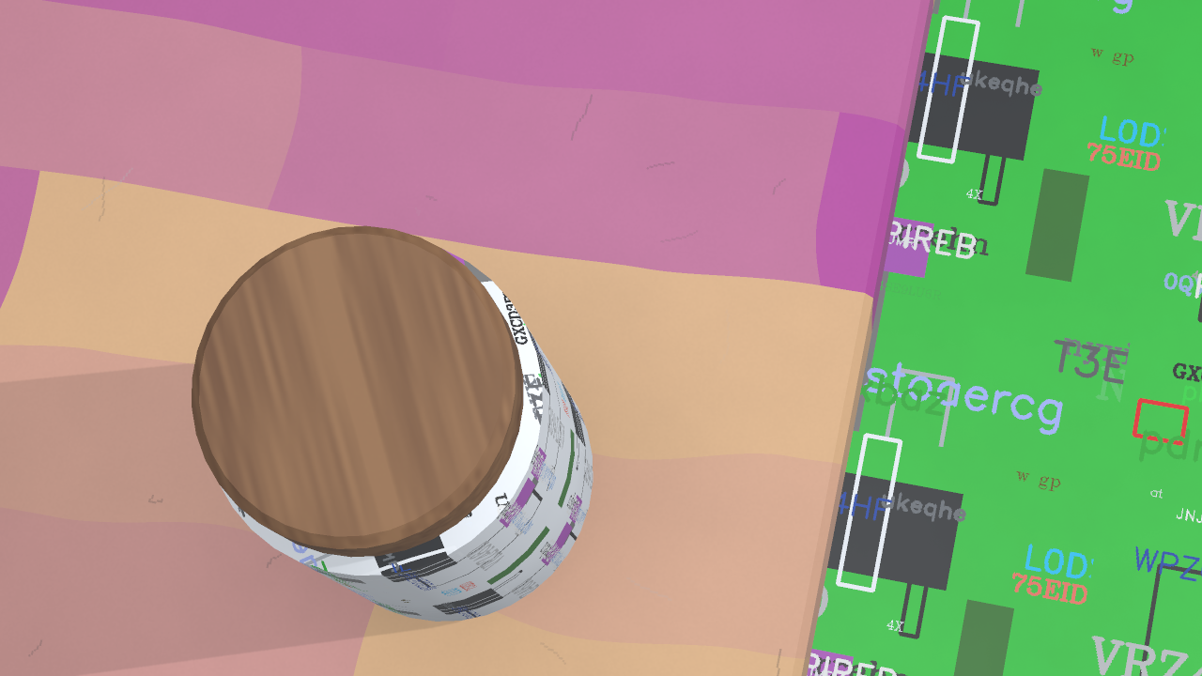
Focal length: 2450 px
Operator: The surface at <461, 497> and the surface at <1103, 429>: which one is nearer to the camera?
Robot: The surface at <461, 497>
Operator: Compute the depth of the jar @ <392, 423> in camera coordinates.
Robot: 44.4 centimeters
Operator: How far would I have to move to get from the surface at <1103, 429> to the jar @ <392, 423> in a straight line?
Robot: 109.1 centimeters
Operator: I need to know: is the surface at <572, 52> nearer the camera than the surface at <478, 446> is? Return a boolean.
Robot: False
